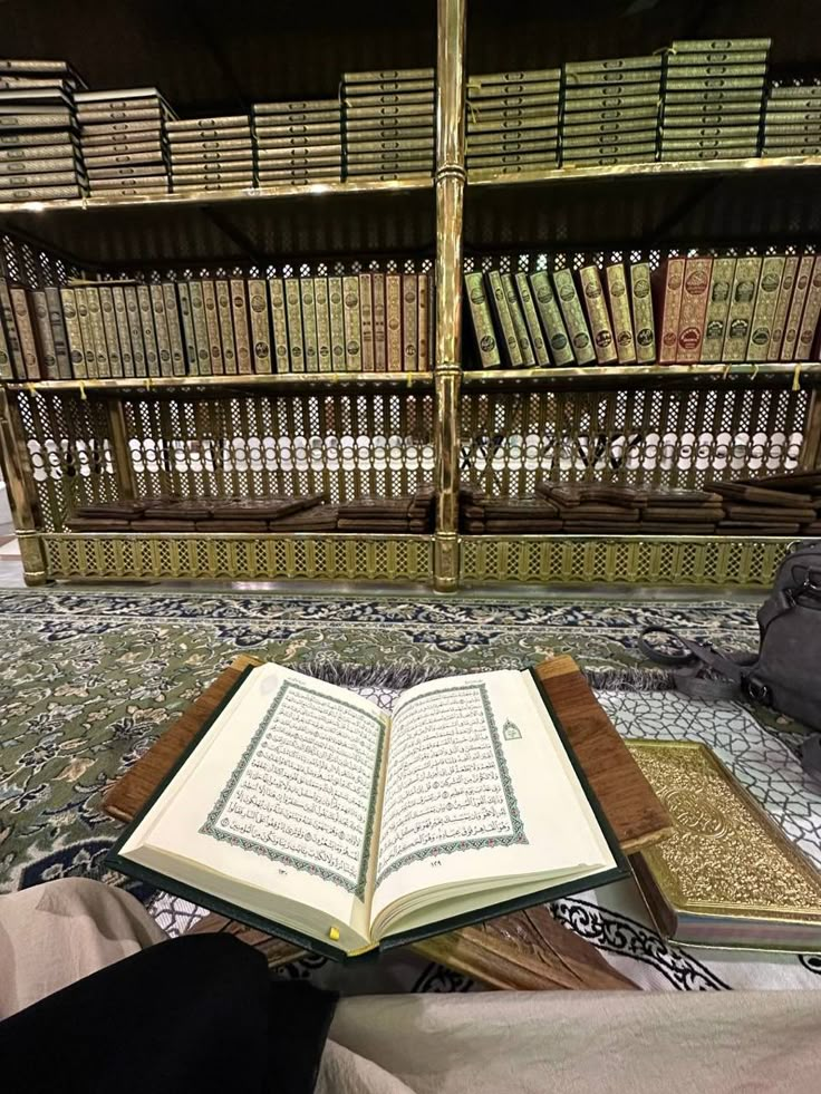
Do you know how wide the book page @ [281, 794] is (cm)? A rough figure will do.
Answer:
15cm
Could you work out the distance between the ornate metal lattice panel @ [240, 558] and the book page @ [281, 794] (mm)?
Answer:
876mm
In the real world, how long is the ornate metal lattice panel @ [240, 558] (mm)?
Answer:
849mm
